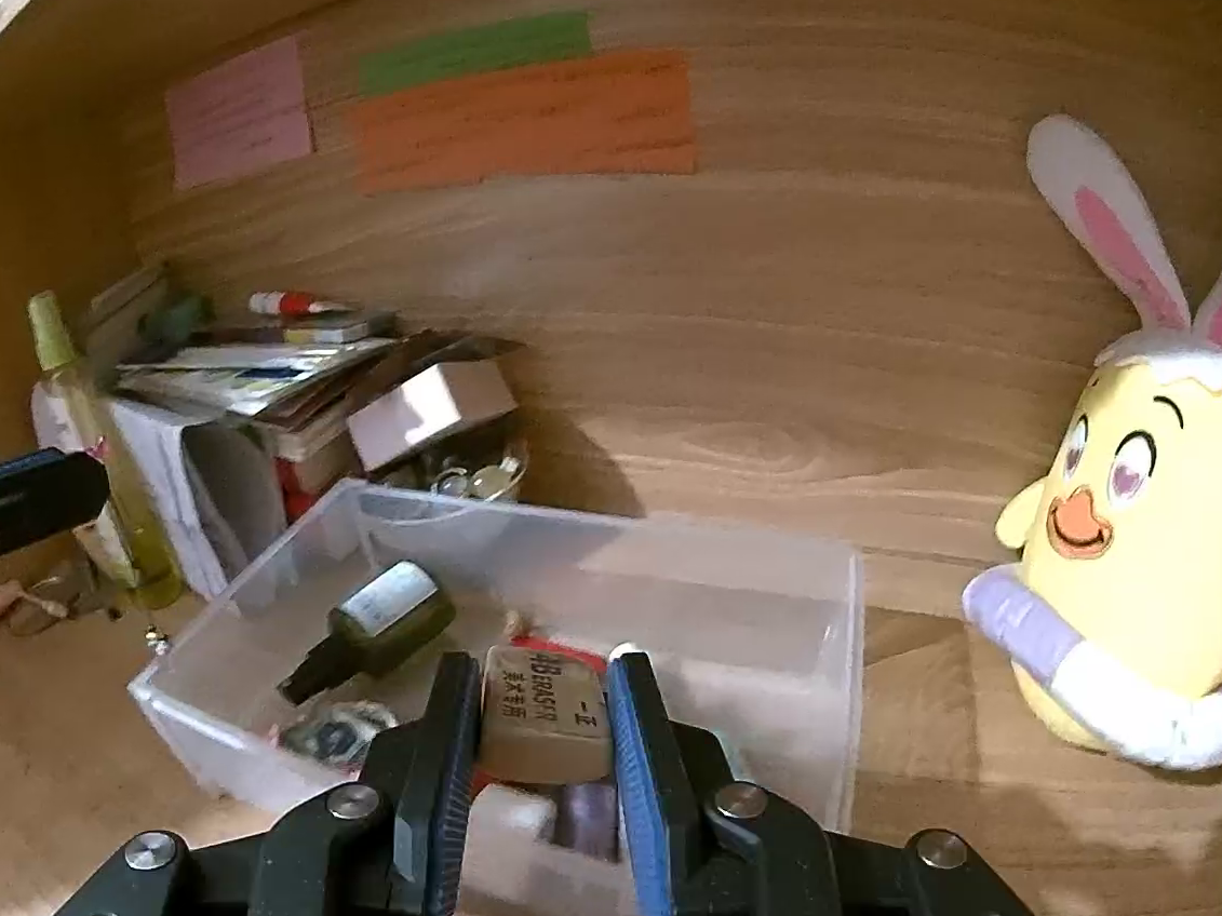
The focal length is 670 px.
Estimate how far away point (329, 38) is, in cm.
32.1
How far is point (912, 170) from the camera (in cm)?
24.9
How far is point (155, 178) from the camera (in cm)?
43.2
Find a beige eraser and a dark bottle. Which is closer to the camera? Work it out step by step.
Beige eraser: at (546, 722), depth ≈ 11.7 cm
Dark bottle: at (401, 610), depth ≈ 31.2 cm
Depths: 11.7 < 31.2
Answer: beige eraser
